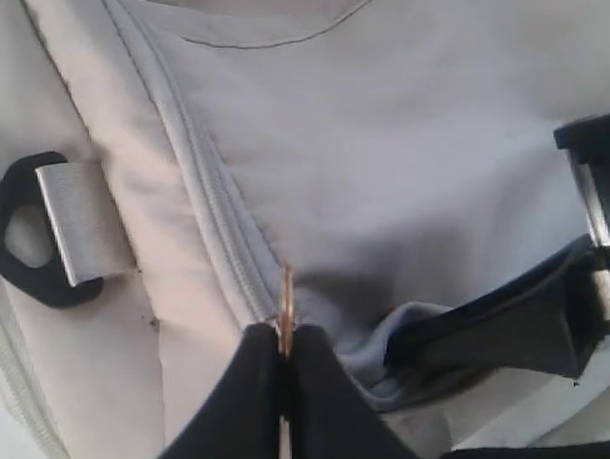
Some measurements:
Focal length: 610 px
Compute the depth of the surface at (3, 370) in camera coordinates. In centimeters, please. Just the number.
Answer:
19.5
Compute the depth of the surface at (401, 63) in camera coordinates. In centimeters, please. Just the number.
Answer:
36.0
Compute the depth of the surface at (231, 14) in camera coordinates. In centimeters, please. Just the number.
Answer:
32.7
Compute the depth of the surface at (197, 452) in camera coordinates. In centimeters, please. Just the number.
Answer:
7.5
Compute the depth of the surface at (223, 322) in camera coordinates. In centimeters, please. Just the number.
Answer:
21.3
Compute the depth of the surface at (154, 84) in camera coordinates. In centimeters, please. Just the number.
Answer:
21.4
